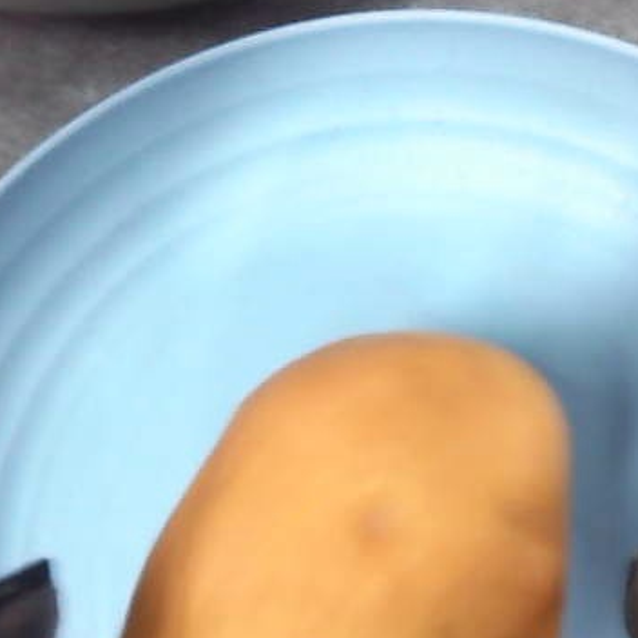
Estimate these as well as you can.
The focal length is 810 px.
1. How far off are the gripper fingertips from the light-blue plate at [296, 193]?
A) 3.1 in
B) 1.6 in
A
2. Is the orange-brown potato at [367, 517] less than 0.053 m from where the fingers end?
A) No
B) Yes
B
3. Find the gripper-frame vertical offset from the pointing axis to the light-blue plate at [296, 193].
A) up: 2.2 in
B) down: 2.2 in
A
